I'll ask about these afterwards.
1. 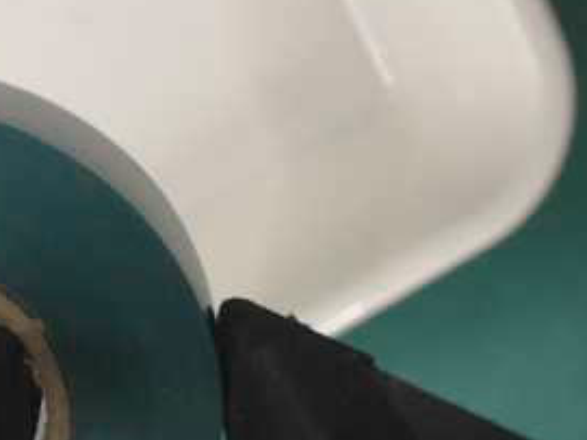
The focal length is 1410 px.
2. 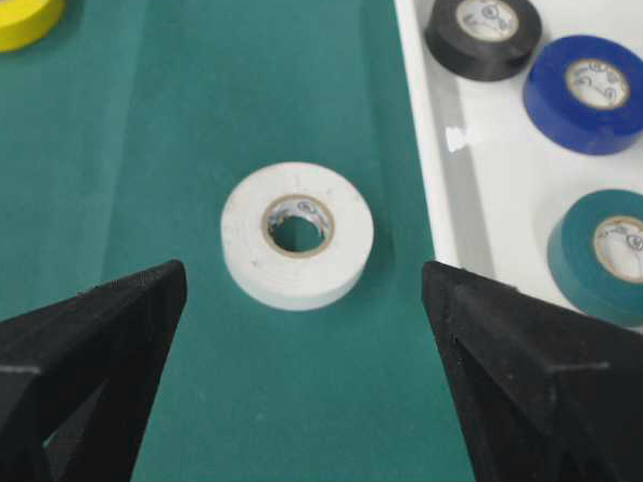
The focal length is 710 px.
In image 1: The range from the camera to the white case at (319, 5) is 31.4 cm.
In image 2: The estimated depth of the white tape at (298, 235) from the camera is 35.8 cm.
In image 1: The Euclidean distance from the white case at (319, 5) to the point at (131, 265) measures 18.0 cm.
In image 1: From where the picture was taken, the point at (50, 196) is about 14.1 cm away.
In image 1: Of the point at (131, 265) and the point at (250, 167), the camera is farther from the point at (250, 167).
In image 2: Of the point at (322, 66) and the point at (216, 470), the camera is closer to the point at (216, 470).
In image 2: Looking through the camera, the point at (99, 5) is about 41.8 cm away.
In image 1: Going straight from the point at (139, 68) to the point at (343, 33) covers 4.6 cm.
